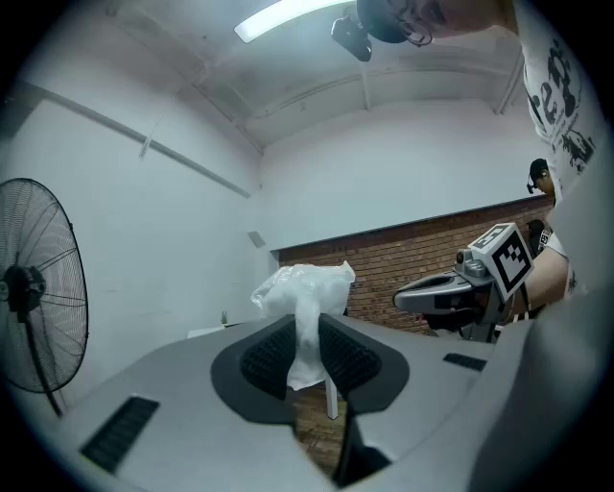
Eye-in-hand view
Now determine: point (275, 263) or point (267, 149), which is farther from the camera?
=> point (267, 149)
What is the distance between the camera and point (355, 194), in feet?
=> 5.5
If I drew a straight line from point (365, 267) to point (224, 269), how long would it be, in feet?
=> 5.2
